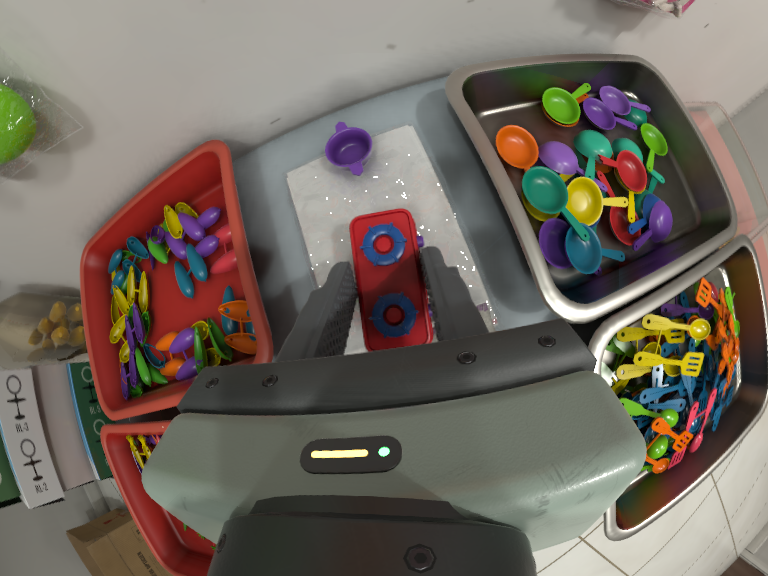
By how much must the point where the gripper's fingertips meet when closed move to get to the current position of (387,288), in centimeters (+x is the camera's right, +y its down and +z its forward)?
(0.0, 1.0, -0.3)

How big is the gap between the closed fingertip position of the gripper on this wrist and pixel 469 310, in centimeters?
8.8

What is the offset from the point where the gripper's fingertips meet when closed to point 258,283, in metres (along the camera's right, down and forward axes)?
(-0.116, 0.006, 0.070)

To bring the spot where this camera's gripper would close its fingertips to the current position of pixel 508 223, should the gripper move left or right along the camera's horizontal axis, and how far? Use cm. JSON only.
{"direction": "right", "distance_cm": 10.1}

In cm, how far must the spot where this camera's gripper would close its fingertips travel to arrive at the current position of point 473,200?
10.9

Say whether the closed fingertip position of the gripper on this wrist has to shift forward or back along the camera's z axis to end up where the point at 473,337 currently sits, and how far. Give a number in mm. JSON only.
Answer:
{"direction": "back", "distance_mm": 112}

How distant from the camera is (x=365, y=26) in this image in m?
0.18

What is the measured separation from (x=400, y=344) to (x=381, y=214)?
82 mm

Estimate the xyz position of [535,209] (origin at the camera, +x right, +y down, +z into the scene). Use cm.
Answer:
(12.6, -6.5, 22.1)

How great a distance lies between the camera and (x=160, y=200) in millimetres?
250

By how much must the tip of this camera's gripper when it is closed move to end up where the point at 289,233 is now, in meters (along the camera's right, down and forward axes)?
(-0.087, -0.039, 0.070)

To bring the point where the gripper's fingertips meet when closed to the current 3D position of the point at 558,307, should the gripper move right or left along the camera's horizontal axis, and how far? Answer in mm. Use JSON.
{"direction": "right", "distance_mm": 111}

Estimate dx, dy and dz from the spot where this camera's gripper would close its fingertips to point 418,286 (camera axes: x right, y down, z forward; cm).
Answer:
(1.8, 0.9, -0.5)

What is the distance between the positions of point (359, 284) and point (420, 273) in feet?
0.12

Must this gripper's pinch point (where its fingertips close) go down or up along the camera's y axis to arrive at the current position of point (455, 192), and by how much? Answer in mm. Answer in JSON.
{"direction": "up", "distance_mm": 71}

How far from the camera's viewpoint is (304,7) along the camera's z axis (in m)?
0.14

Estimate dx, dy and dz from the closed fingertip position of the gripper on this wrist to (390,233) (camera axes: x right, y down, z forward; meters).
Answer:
(0.001, -0.024, -0.003)

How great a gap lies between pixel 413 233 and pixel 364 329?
2.60 inches

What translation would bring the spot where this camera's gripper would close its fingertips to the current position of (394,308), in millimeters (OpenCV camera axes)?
(4, 22, -7)

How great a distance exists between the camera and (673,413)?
0.15m
